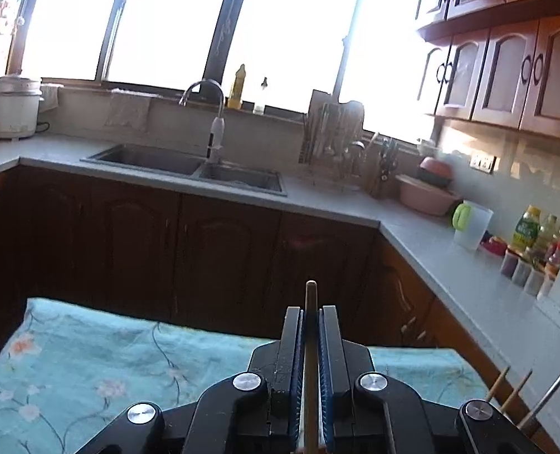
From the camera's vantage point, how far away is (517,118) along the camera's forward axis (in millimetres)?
858

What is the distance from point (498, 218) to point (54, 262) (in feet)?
6.051

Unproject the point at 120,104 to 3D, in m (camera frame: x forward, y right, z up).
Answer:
(1.486, -0.790, 0.597)

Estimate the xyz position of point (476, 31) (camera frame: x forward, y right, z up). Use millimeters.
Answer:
(1079, 792, 814)

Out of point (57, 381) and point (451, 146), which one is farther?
point (451, 146)

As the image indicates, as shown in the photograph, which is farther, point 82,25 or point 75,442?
point 82,25

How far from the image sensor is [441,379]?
50.5cm

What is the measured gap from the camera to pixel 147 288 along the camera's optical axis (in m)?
1.243

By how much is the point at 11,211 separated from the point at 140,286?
61.7cm

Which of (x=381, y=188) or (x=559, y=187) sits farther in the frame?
(x=381, y=188)

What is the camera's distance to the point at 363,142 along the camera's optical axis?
1532mm

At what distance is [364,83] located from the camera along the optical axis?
1.732 metres

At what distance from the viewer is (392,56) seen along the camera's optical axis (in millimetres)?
1689

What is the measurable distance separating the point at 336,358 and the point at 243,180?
132.1 centimetres

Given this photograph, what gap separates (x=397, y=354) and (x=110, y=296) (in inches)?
44.17

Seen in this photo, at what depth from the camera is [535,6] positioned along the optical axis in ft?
2.204

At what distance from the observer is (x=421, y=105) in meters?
1.530
